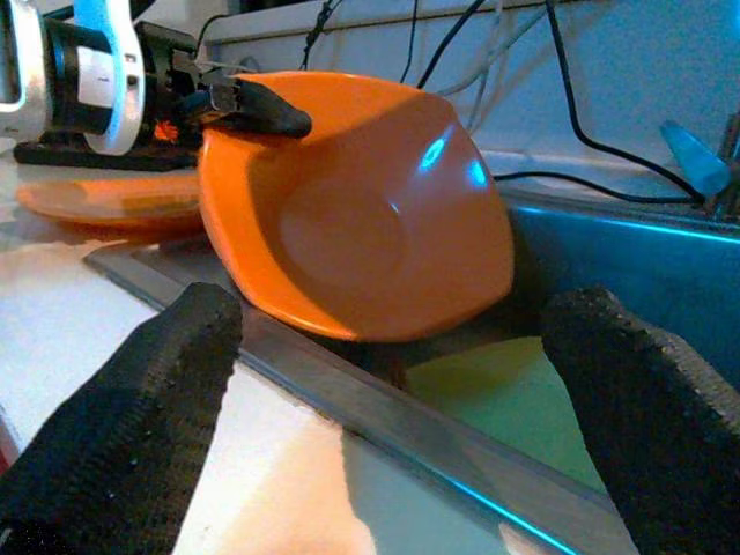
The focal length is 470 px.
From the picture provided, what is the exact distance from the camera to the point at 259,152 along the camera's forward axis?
0.30 meters

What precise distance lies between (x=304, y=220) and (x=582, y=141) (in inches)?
13.57

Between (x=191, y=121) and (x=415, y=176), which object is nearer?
(x=191, y=121)

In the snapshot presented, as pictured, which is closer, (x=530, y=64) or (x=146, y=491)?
(x=146, y=491)

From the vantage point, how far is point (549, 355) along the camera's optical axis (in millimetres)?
107

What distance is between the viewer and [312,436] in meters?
0.15

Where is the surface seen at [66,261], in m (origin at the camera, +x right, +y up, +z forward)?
(-0.202, 0.005, 0.311)

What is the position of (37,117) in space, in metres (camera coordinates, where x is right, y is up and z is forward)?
(-0.167, 0.077, 0.235)

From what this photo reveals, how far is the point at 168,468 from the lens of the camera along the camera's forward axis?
6.8cm

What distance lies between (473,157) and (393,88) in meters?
0.08

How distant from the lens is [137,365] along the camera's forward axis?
6.8 cm

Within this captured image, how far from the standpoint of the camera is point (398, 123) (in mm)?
360

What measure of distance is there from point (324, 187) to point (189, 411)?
27.6cm

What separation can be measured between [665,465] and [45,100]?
28.7cm

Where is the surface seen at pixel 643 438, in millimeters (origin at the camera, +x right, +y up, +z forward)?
(42, -26, 71)

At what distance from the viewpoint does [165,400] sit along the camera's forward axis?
0.07 metres

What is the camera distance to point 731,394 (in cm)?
6.4

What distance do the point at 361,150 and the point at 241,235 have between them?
0.423ft

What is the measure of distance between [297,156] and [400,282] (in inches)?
4.43

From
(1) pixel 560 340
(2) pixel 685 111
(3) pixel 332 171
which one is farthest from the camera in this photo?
(2) pixel 685 111

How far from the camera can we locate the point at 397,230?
34.3cm

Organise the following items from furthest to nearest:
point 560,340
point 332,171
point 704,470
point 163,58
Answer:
1. point 332,171
2. point 163,58
3. point 560,340
4. point 704,470

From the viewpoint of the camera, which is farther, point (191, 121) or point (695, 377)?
point (191, 121)
